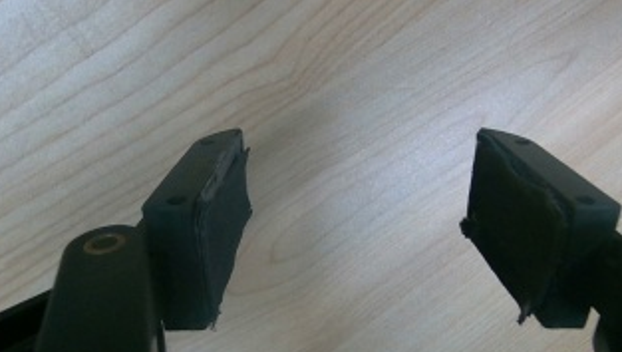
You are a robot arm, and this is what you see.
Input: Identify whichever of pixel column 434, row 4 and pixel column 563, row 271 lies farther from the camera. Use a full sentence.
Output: Out of pixel column 434, row 4 and pixel column 563, row 271, the one further from the camera is pixel column 434, row 4.
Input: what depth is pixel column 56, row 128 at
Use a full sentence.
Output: The camera is separated from pixel column 56, row 128 by 6.2 inches.
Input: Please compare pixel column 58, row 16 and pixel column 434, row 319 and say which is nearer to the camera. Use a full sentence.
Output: Depth-wise, of pixel column 58, row 16 and pixel column 434, row 319, the nearer is pixel column 58, row 16.
